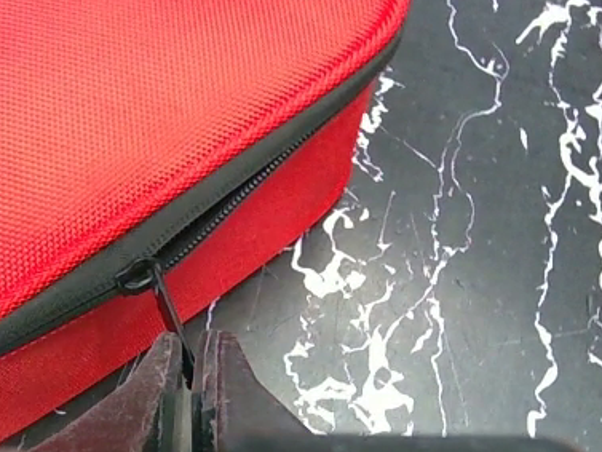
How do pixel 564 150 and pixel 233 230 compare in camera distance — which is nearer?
pixel 233 230

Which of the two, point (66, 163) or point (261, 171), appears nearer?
point (66, 163)

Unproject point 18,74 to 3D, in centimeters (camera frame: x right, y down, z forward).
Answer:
(-7.8, -4.2, 16.8)

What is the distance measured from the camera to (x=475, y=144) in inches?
11.73

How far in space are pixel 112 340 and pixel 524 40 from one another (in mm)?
248

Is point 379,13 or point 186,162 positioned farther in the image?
point 379,13

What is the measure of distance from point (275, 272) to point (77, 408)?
9.5 cm

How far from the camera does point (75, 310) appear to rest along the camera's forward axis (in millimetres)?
159

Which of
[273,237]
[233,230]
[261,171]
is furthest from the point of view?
[273,237]

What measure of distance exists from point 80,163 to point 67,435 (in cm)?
9.8

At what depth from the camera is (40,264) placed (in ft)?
0.50

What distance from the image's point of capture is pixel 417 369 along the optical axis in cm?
24.7

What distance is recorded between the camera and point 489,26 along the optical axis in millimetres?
331

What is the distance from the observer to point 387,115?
0.986ft

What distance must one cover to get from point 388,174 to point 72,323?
0.16 m

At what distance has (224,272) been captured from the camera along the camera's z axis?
0.23 metres

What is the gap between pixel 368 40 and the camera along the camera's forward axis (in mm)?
190

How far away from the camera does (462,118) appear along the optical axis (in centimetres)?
30.4

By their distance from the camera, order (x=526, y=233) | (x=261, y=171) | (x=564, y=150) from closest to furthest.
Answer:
1. (x=261, y=171)
2. (x=526, y=233)
3. (x=564, y=150)

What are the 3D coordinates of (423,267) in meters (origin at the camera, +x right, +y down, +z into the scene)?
(0.050, 0.018, 0.267)

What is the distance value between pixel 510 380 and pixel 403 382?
42mm

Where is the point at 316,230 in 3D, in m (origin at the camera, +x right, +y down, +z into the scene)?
(0.006, 0.002, 0.270)

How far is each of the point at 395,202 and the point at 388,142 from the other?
0.03 m
